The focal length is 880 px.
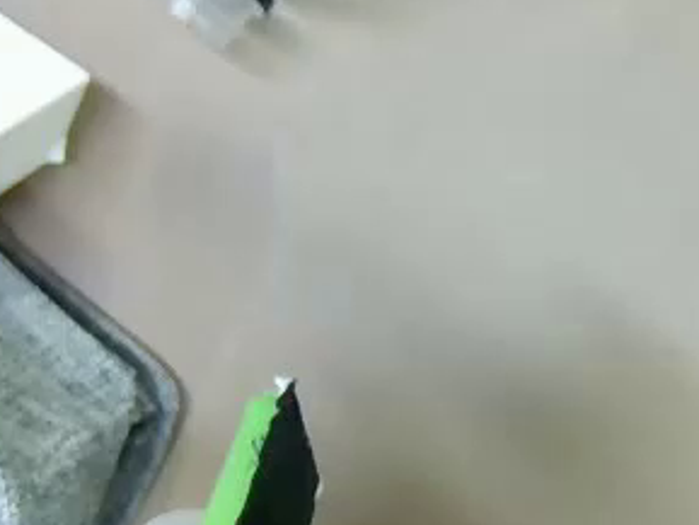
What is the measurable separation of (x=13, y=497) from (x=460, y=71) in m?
0.169

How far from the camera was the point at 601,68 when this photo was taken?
249mm

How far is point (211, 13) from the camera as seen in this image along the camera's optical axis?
0.820 feet

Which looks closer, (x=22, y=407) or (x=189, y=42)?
(x=22, y=407)

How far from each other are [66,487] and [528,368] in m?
0.132

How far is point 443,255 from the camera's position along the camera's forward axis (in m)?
0.251

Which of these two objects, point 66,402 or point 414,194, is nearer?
point 66,402

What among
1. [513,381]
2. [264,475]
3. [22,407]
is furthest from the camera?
[513,381]

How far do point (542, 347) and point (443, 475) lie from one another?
0.154 ft

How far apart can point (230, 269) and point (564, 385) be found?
10.2 centimetres

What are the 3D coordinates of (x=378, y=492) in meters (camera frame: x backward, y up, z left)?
(-0.251, -0.067, -0.007)

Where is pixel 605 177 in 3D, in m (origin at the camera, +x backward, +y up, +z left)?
(-0.248, 0.024, -0.074)

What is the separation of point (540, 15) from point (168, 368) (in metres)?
0.151

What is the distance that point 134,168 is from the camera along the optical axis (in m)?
0.257

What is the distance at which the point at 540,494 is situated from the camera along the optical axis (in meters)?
0.248

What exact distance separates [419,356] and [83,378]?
94mm

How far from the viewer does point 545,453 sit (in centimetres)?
24.8

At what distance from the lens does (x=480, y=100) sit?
25.1 cm

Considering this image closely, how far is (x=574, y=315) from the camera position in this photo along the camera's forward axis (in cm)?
24.8

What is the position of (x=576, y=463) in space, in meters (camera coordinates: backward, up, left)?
(-0.247, -0.059, -0.065)

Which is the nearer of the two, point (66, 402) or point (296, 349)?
point (66, 402)

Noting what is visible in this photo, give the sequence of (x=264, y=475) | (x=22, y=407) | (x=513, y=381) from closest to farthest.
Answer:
(x=264, y=475) → (x=22, y=407) → (x=513, y=381)

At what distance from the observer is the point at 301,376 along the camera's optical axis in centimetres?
25.3
